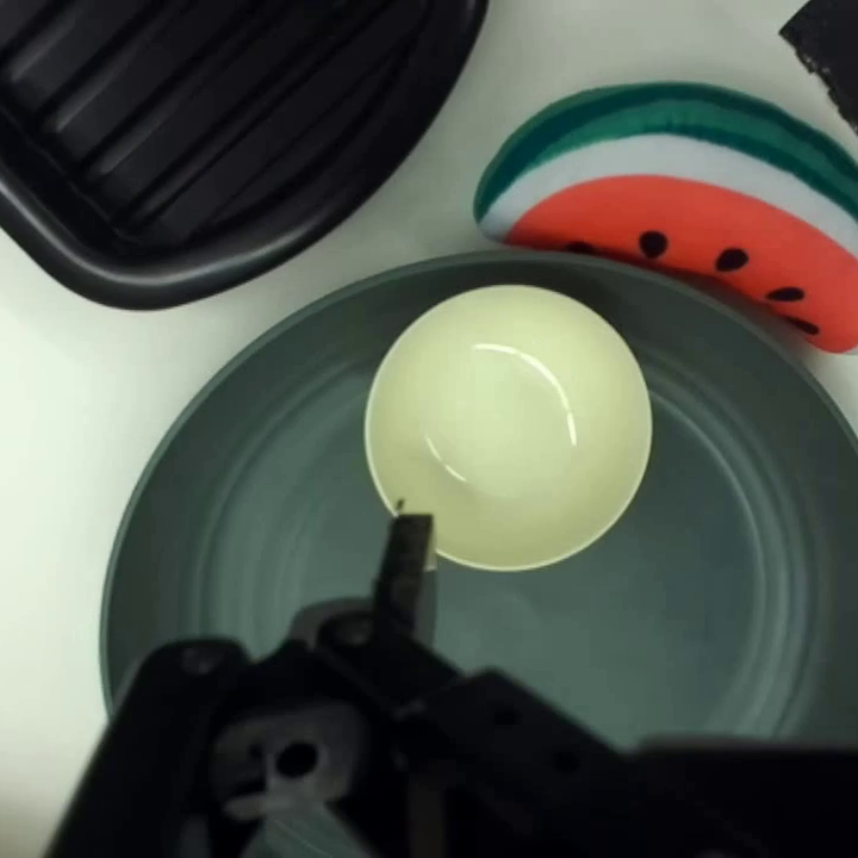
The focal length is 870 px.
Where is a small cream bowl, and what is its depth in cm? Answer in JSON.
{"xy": [507, 418], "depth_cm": 27.4}
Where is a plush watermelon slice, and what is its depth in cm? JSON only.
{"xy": [721, 227], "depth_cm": 23.9}
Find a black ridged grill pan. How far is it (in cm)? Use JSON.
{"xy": [209, 132], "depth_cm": 26.2}
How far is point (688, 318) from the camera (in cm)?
25.2
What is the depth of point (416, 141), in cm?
24.6
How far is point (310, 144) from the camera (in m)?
0.26
